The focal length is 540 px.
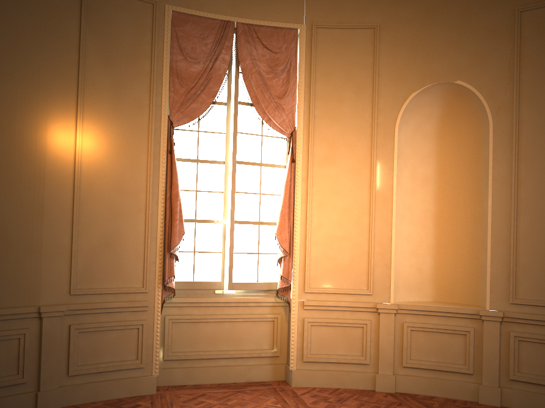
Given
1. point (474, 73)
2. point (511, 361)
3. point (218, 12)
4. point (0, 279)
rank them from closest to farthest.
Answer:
point (0, 279), point (511, 361), point (474, 73), point (218, 12)

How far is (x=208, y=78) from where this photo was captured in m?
5.54

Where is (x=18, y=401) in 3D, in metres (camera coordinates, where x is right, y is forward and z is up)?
(-2.08, 4.51, -1.62)

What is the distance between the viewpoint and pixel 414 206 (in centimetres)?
576

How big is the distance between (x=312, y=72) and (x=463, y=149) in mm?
1800

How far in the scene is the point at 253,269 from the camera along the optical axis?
5.70m

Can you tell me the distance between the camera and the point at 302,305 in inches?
219

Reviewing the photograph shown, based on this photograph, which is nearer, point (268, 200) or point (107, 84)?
point (107, 84)

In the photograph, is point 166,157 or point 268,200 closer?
point 166,157

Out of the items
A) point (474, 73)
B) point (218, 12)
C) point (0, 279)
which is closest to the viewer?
point (0, 279)

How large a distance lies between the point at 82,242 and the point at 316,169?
2.37 metres

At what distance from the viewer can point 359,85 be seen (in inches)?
223

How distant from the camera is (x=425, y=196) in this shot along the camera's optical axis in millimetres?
5794

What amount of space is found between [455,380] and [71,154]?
4.17 meters

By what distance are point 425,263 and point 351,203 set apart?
3.50ft

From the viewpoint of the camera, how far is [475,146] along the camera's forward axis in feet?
18.3

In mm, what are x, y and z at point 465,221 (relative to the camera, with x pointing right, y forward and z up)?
(2039, 5607, -182)

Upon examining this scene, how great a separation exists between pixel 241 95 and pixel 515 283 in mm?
3302

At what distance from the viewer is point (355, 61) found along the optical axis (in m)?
5.69

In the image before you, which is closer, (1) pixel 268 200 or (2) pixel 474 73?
(2) pixel 474 73

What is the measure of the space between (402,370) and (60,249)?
344cm

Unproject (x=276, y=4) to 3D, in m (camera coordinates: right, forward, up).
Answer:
(0.05, 5.75, 2.08)

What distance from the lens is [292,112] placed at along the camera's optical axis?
5.71 metres
